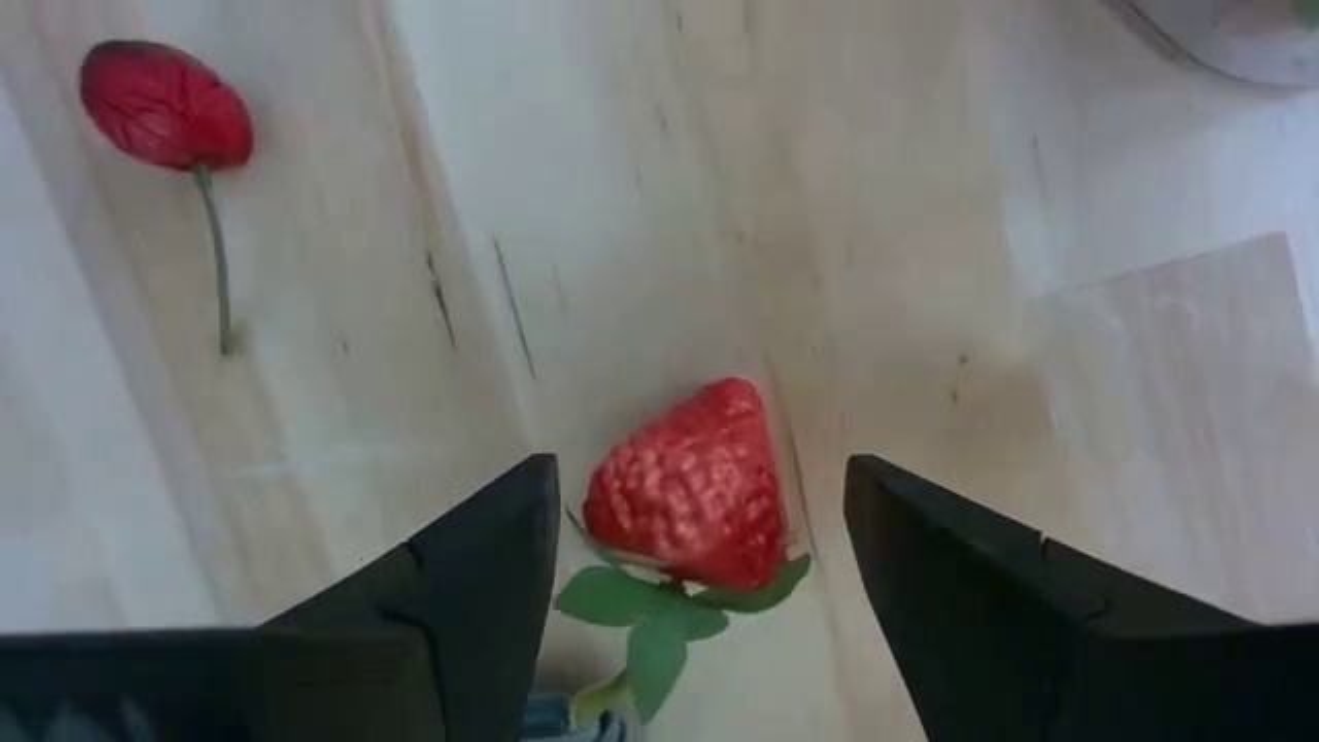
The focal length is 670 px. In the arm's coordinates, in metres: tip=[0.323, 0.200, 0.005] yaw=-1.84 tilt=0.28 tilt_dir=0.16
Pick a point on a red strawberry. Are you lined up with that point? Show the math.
Red strawberry: pixel (685, 497)
Spot straight below the gripper: (722, 480)
Error right in the image: about -0.004 m
Error up in the image: about 0.001 m
Image right, in the arm's axes = (cos(yaw), sin(yaw)) = (cos(-1.84), sin(-1.84)) = (-0.266, -0.964)
Image up, in the arm's axes = (-sin(yaw), cos(yaw)) = (0.964, -0.266)
Move = error right * image right + error up * image up = -0.004 * (-0.266, -0.964) + 0.001 * (0.964, -0.266) = (0.002, 0.004) m
Goal = tip + move = (0.323, 0.200) + (0.002, 0.004) = (0.325, 0.204) m
Length of the move = sqrt(0.002^2 + 0.004^2) = 0.004 m
Lined up (within 0.02 m)? 0.004 < 0.02, so yes
